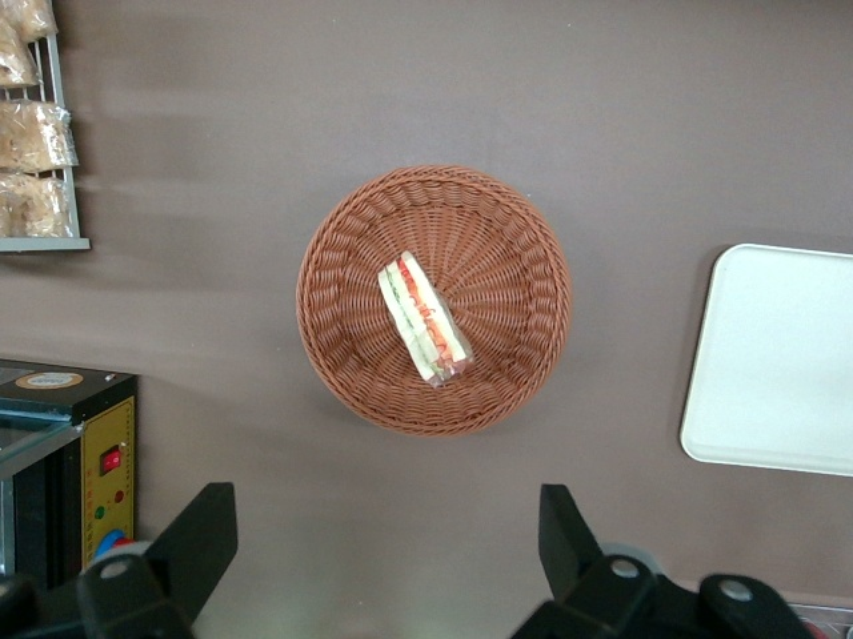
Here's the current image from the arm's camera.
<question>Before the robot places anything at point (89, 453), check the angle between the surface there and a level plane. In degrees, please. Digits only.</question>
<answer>90</answer>
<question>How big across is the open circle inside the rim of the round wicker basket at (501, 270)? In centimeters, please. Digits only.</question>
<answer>27.3</answer>
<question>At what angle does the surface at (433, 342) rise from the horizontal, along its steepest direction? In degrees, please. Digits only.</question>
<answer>40</answer>
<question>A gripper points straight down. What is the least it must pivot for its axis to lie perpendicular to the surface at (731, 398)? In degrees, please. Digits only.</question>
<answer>1</answer>
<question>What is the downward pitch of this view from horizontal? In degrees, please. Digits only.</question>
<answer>81</answer>
